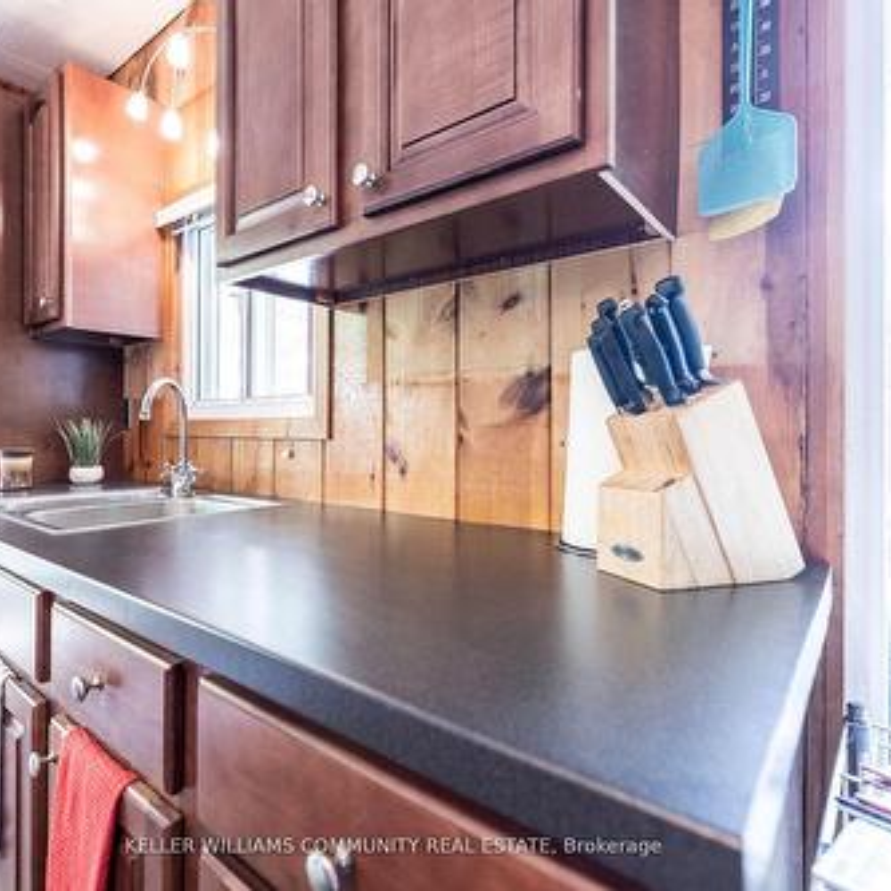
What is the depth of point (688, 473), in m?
0.67
